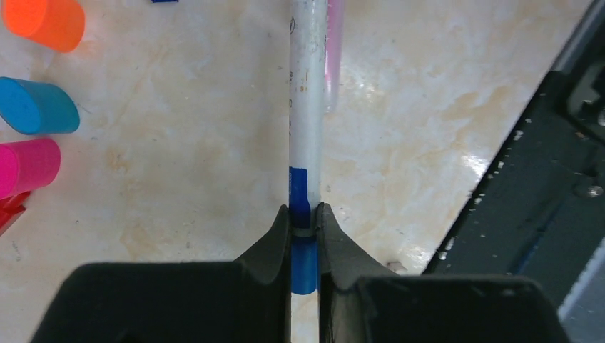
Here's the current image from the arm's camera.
Operator: Quick one: depth of pixel column 525, row 75?
Robot: Depth: 20.9 centimetres.
Operator: I need to know which is nearer the camera, pixel column 375, row 268 or pixel column 437, row 29.
Robot: The closer one is pixel column 375, row 268.
Operator: Say which is more distant from the camera: pixel column 217, row 198 or pixel column 546, row 268.
Robot: My answer is pixel column 546, row 268.
Operator: Can you tell how far pixel column 462, row 218 is from the camera?
Robot: The depth is 21.8 centimetres.
Operator: In this picture, how far from the camera is pixel column 281, row 63?
Robot: 17.8 centimetres.
Operator: How far are pixel column 462, row 218 and pixel column 525, row 75 from each other?
Robot: It's about 10.7 centimetres.
